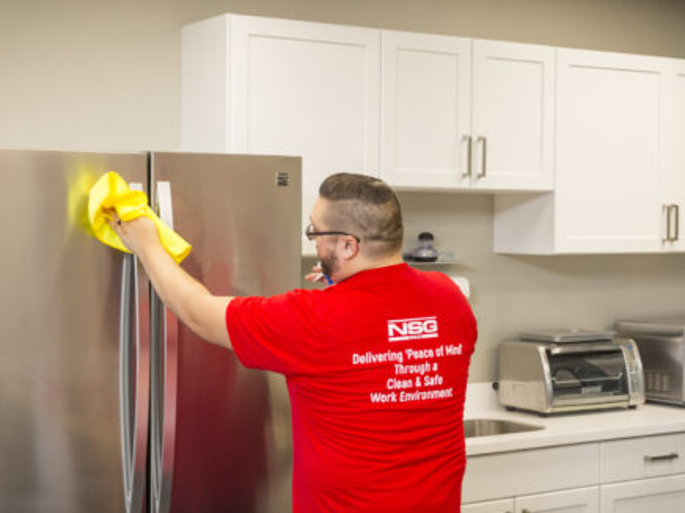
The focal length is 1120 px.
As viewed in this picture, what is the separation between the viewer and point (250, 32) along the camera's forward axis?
3.37 meters

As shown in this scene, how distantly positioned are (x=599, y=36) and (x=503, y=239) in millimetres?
967

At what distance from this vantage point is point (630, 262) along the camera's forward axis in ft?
15.4

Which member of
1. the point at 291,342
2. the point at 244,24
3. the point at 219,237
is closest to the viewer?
the point at 291,342

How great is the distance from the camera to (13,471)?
251cm

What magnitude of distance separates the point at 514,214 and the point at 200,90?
1.35 meters

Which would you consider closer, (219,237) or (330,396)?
(330,396)

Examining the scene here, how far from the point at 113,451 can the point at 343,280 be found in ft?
2.33

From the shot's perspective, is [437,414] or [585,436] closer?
[437,414]

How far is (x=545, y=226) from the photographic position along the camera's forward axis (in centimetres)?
407

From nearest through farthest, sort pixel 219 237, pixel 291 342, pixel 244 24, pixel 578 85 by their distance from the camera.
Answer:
1. pixel 291 342
2. pixel 219 237
3. pixel 244 24
4. pixel 578 85

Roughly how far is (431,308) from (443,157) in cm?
148

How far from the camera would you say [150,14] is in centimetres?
357

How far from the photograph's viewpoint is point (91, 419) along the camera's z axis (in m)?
2.59

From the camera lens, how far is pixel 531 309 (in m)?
4.42

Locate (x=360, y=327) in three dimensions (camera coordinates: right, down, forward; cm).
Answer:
(4, 14, 228)

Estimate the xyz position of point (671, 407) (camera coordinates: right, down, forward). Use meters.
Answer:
(1.25, 0.57, 4.22)

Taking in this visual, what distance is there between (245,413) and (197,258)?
16.2 inches

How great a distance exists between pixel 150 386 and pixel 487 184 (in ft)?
5.41

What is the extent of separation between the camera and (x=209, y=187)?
272 cm

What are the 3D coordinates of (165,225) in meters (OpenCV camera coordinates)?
(-0.41, -0.07, 2.59)

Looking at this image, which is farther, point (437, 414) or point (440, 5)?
point (440, 5)

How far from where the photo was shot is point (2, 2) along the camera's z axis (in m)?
3.34
